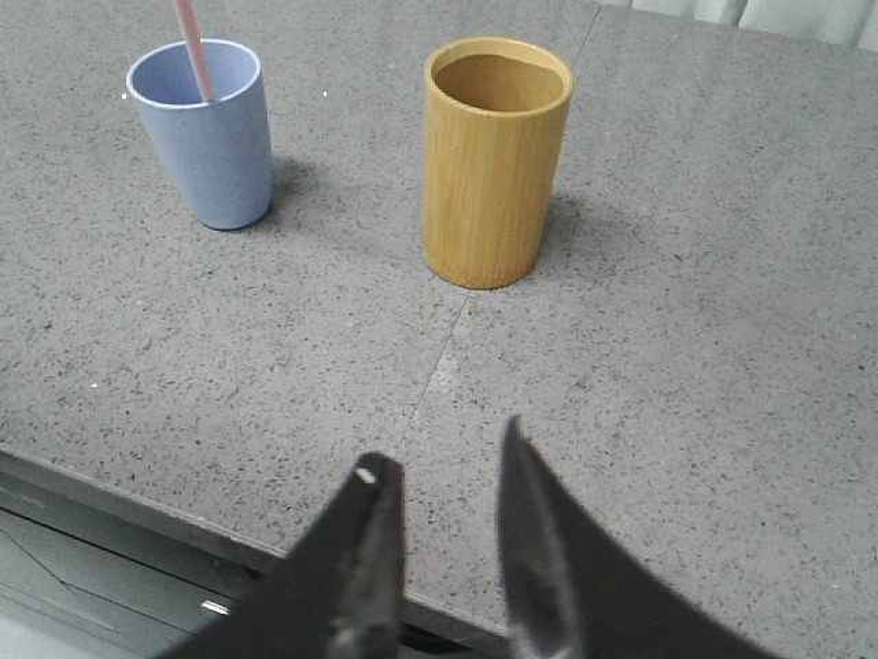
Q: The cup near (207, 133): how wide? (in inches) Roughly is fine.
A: The cup near (207, 133): about 3 inches.
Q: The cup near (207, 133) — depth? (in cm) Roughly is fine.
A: Estimated at 40 centimeters.
